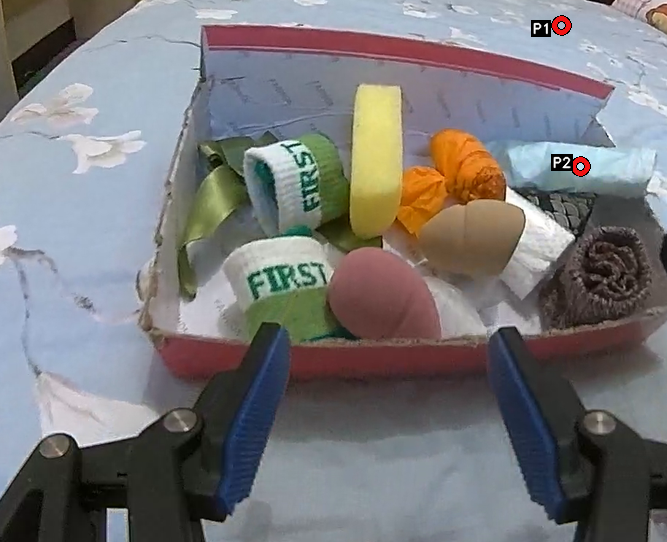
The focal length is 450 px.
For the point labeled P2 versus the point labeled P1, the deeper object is the point labeled P1.
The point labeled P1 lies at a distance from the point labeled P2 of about 80.9 cm.
